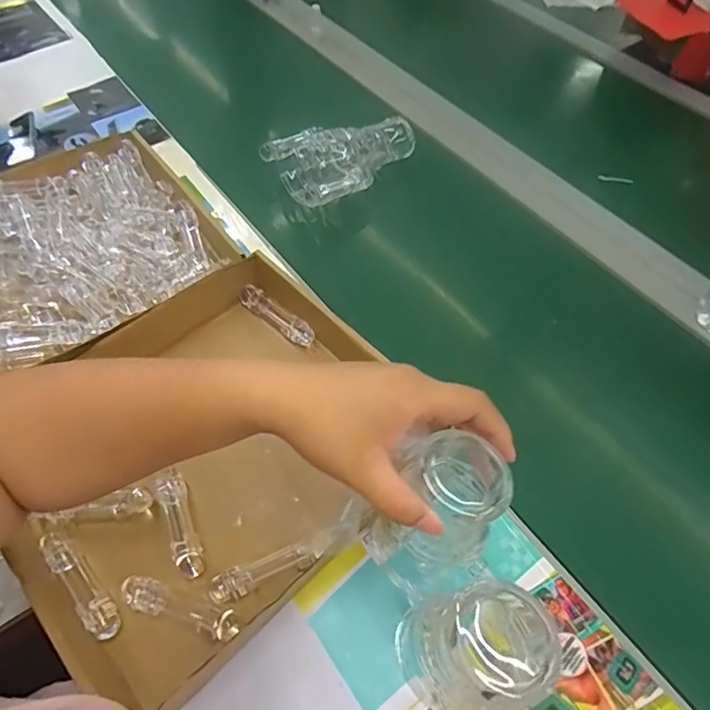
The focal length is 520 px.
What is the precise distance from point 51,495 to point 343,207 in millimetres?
555

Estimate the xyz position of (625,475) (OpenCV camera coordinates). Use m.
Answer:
(0.323, 0.144, 0.618)

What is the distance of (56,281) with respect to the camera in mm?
535

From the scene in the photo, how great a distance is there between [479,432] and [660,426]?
0.42 m

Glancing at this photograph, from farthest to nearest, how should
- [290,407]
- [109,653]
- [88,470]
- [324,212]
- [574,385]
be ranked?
[324,212]
[574,385]
[109,653]
[88,470]
[290,407]

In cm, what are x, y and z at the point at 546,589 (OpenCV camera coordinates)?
(15.1, 18.6, 40.9)

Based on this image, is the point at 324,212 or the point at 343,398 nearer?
the point at 343,398

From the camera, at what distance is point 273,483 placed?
419 millimetres

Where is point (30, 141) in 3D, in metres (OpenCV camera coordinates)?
(-0.453, -0.299, 0.723)

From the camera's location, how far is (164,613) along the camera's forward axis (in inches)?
15.37

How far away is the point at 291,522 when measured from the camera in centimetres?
40.8

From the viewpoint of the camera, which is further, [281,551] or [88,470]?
[281,551]

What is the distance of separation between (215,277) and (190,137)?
1297mm

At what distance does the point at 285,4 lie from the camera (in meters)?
0.97

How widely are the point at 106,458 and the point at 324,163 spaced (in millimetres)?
468

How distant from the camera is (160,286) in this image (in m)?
0.51

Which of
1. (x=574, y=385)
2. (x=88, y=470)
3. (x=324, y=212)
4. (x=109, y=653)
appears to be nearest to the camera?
(x=88, y=470)

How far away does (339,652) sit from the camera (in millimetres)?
407

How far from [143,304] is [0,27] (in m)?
0.75

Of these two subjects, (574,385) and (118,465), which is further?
(574,385)

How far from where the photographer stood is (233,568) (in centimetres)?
40.0

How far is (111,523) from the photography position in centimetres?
43.0

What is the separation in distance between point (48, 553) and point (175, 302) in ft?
0.78
